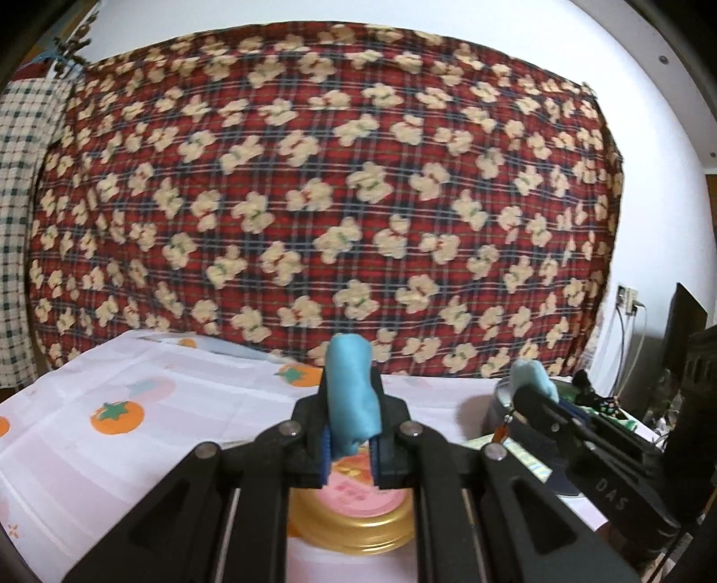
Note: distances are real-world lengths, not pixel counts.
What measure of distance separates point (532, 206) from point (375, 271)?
37.3 cm

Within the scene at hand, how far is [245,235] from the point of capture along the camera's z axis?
443 mm

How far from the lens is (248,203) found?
1.410ft

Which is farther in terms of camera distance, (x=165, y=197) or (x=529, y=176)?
(x=529, y=176)

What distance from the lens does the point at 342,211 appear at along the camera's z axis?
1.466ft

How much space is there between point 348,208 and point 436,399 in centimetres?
36.7

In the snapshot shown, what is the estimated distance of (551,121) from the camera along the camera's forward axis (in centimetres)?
42.5

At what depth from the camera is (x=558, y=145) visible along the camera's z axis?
1.429 ft

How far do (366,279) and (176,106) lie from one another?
0.569 m

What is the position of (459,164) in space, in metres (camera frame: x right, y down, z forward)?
(0.203, -0.268, 0.437)

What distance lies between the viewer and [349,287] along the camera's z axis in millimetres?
478

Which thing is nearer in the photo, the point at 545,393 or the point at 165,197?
the point at 545,393

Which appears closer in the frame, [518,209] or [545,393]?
[545,393]

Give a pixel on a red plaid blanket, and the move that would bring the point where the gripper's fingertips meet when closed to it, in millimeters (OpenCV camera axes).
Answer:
(332, 189), offset (-31, -235, 304)

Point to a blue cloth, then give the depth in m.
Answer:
(352, 395), 0.078 m

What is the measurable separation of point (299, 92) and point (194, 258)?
0.380m

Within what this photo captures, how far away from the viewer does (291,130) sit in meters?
0.411

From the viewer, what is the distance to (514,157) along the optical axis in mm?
450

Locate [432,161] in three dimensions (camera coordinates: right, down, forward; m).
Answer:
(0.148, -0.263, 0.430)

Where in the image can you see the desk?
(148,431)
